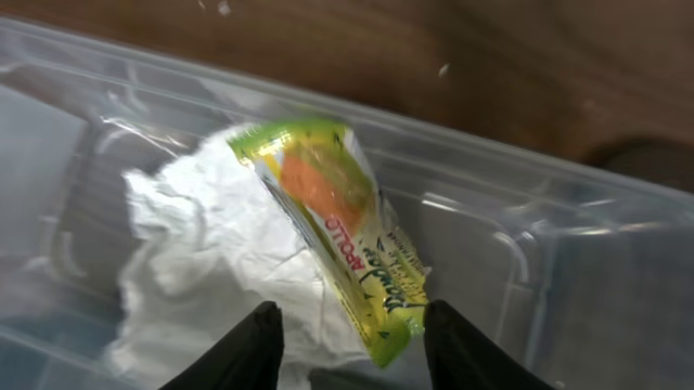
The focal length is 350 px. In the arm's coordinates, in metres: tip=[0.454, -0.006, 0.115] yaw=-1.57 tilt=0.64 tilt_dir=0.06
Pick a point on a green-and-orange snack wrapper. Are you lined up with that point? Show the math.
Green-and-orange snack wrapper: pixel (301, 153)
Where the gripper would land if lowered straight down: (353, 294)
Error right in the picture ≈ -0.023 m
Error up in the picture ≈ 0.063 m
Picture right, in the arm's axes = (cos(yaw), sin(yaw)) = (cos(-1.57), sin(-1.57)) = (0.001, -1.000)
Picture up, in the arm's axes = (-sin(yaw), cos(yaw)) = (1.000, 0.001)
Move = error right × picture right + error up × picture up = -0.023 × (0.001, -1.000) + 0.063 × (1.000, 0.001) = (0.063, 0.023) m
Target = tip + move = (0.454, -0.006) + (0.063, 0.023) = (0.517, 0.017) m
Length of the move = √(0.063² + 0.023²) = 0.067 m
Lined up (within 0.02 m)? 0.067 ≥ 0.02, so no
